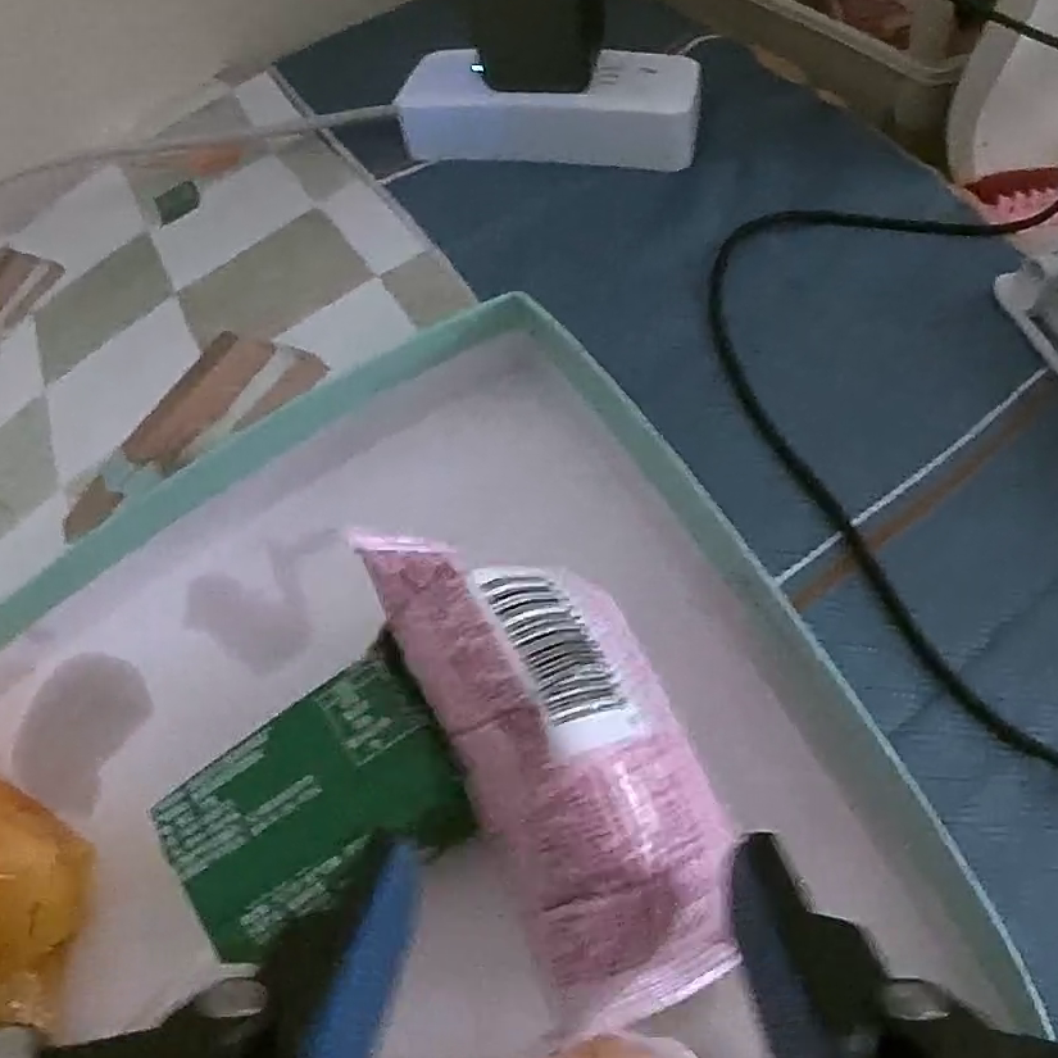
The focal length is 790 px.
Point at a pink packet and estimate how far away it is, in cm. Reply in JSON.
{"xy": [581, 764], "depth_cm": 14.2}
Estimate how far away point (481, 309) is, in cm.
20.1
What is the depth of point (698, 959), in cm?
13.8
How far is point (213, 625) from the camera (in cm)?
20.9
